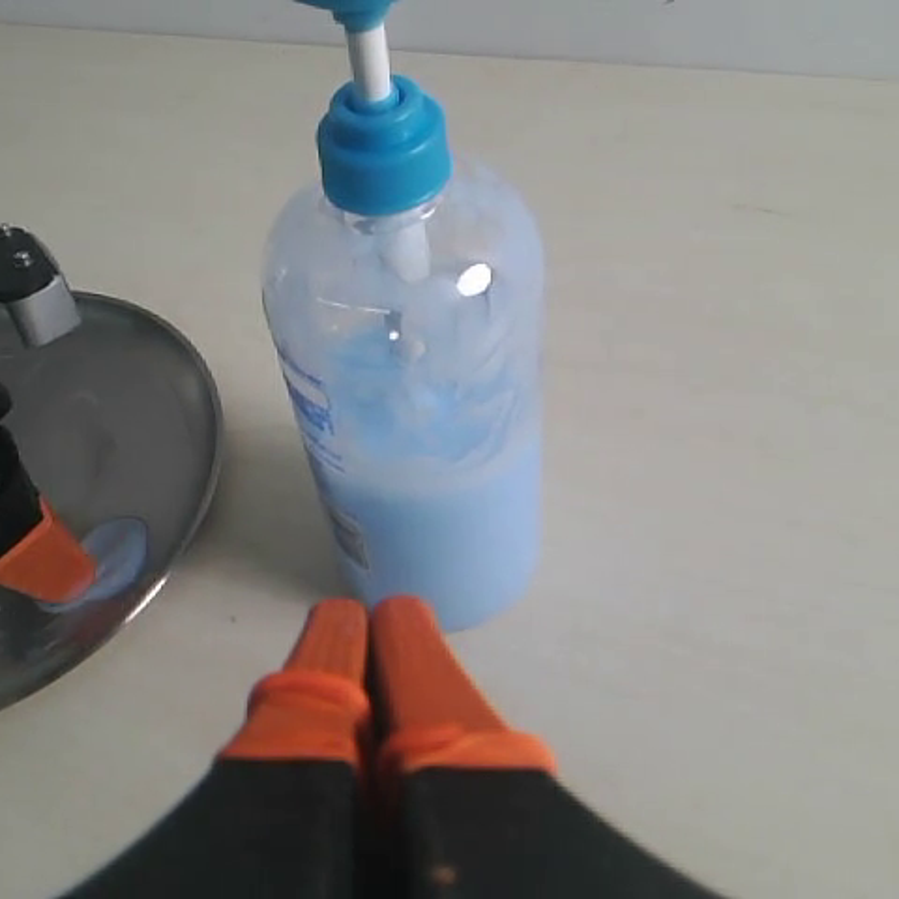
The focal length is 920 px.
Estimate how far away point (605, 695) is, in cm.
35.8
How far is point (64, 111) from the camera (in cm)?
68.5
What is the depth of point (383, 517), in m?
0.316
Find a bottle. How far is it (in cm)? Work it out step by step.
Pixel: (407, 375)
Endpoints: (266, 315), (542, 315)
Apparent span = 542 − 266 = 276 px
Physical span ≈ 8.2 cm
Distance = focal length × physical span / apparent span = 920 × 8.2 / 276 = 27.3 cm
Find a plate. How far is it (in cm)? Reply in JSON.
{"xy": [156, 394], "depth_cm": 48.2}
